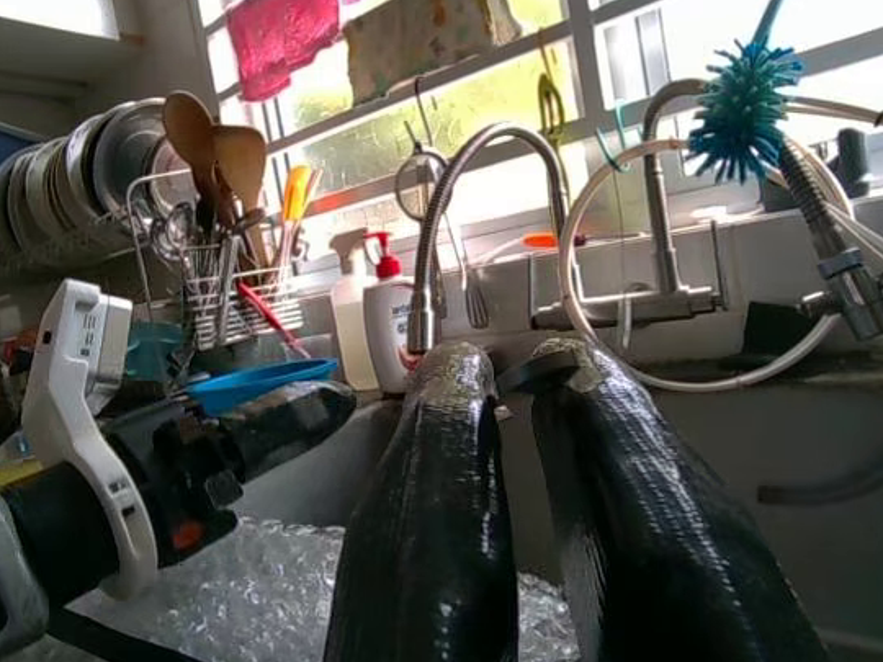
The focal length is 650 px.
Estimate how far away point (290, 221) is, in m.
0.90
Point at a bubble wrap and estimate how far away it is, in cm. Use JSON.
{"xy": [242, 607], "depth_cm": 21.6}
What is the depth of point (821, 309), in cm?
39.3
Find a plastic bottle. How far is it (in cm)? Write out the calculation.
Pixel: (388, 296)
Edge pixels: (386, 232), (389, 392)
Span in pixels = √((389 - 386)² + (392 - 232)²) = 160 px
Actual span ≈ 19.5 cm
Depth = focal length · actual span / span in pixels = 650 · 19.5 / 160 = 79.2 cm
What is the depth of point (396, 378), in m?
0.77
